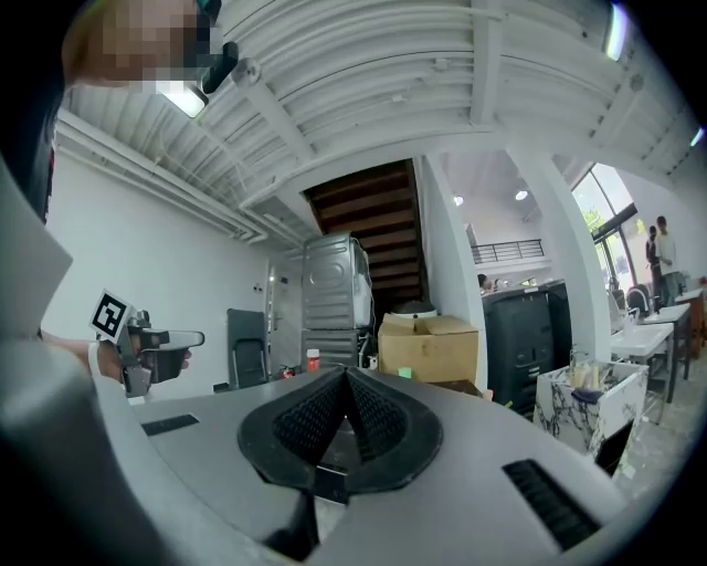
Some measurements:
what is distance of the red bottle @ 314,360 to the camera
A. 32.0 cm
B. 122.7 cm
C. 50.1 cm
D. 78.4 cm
D. 78.4 cm
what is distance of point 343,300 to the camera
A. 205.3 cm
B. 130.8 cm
B. 130.8 cm
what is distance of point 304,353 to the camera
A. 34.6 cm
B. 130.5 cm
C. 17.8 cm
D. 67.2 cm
B. 130.5 cm
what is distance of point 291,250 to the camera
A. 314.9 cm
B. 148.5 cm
A. 314.9 cm
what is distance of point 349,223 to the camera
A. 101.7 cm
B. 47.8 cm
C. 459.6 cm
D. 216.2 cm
D. 216.2 cm
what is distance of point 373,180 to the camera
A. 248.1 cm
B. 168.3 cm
B. 168.3 cm
